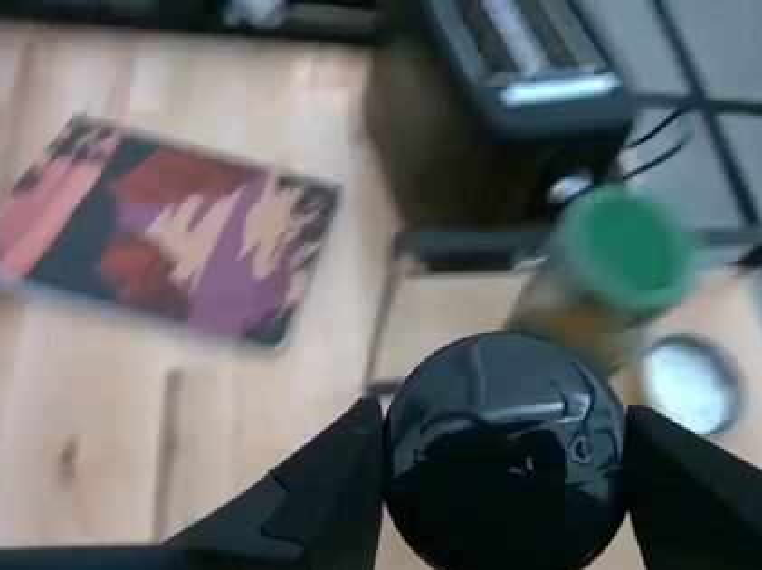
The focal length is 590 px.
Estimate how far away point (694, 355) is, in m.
0.284
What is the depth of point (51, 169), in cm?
42.7
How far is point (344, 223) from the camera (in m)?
0.466
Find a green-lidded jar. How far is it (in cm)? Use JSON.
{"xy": [612, 279], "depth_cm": 17.0}
